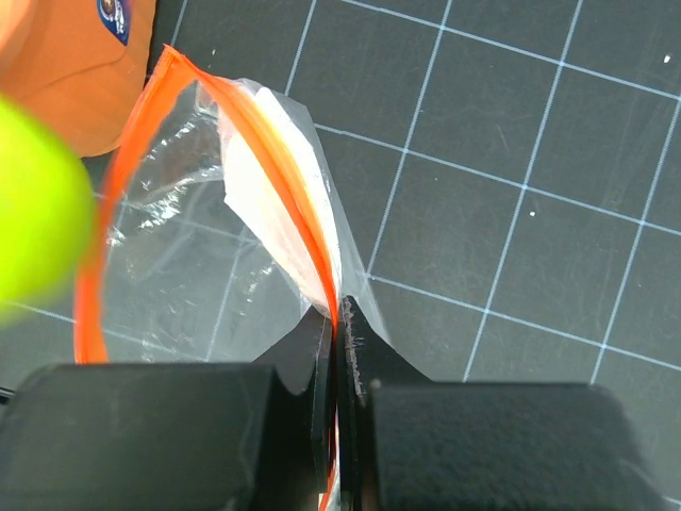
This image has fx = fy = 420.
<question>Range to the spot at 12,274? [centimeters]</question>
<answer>11.3 cm.</answer>
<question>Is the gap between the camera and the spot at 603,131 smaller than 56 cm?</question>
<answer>yes</answer>
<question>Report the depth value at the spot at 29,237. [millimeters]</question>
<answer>It's roughly 115 mm from the lens.</answer>
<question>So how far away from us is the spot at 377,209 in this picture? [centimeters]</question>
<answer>That's 34.9 cm.</answer>
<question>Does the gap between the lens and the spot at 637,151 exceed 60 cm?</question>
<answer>no</answer>
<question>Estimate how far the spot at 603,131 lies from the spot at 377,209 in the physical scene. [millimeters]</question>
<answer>The distance is about 202 mm.</answer>
